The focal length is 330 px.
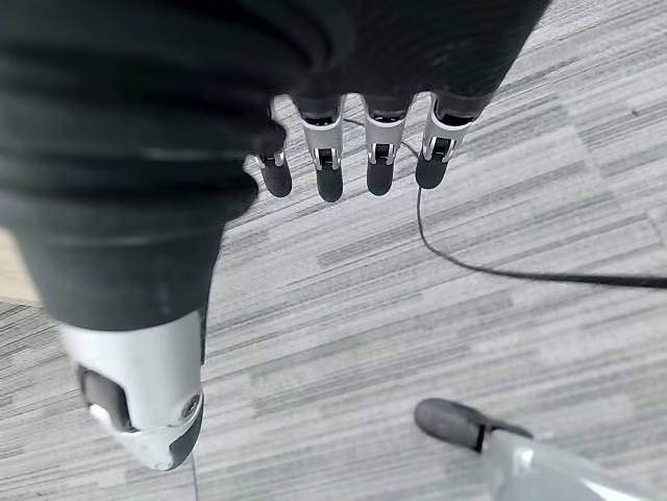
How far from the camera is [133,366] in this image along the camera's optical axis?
0.068m

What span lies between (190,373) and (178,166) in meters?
0.055

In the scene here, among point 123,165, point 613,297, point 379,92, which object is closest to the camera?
point 123,165

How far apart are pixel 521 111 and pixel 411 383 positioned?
567 mm

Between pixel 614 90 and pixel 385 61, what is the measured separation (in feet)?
2.654

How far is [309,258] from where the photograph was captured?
2.341 ft

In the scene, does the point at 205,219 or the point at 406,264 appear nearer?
the point at 205,219

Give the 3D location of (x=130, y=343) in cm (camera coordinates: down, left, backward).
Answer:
(1.5, 3.6, -6.3)

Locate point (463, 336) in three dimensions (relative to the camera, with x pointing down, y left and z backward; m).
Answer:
(0.125, -0.262, -0.595)

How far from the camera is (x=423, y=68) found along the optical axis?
7.4 cm

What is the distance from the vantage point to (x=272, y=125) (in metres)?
0.072

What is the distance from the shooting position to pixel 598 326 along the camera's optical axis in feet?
1.771

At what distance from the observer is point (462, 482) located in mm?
551

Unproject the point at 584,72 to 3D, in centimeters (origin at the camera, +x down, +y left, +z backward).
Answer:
(-37.2, -51.0, -62.9)

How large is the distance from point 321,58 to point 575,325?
2.169 feet

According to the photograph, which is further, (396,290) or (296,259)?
(296,259)

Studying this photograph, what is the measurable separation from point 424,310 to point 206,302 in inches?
23.44

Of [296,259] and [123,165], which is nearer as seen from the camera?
[123,165]

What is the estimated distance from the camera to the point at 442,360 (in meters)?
0.597

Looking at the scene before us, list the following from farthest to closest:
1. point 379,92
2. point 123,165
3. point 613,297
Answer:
point 613,297, point 379,92, point 123,165

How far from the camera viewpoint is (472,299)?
60.2 centimetres

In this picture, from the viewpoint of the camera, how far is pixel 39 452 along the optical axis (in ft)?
2.672

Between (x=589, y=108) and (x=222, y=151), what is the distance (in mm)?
811
